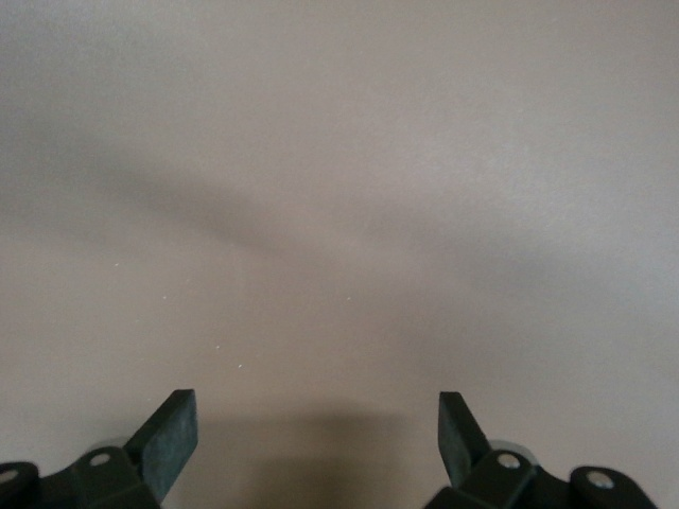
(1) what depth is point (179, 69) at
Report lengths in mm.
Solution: 271 mm.
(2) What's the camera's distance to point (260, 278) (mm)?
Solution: 326 mm.
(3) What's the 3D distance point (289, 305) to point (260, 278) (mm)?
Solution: 33 mm.
